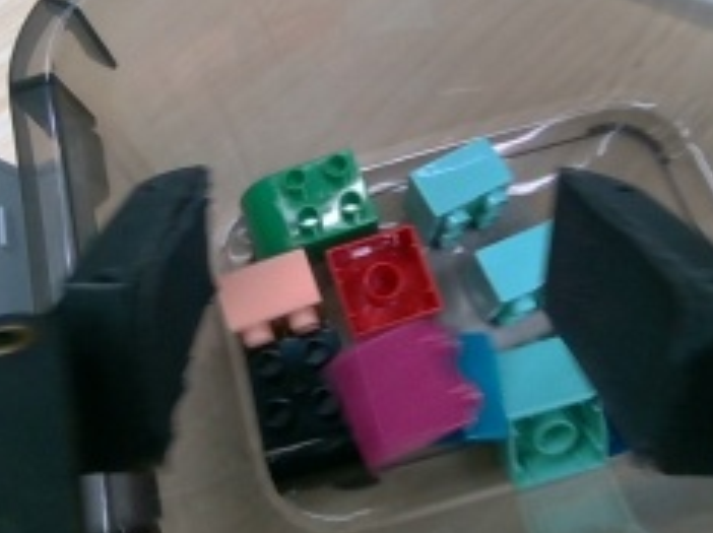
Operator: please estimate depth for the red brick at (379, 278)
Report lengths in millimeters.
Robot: 227 mm
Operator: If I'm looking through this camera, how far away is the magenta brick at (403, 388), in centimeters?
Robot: 20.1 cm
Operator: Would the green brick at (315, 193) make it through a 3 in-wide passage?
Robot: Yes
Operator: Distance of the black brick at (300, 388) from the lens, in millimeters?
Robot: 218 mm
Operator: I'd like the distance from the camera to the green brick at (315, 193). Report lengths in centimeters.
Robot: 24.3 cm
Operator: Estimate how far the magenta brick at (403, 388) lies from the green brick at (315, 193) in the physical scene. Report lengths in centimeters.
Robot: 7.7 cm
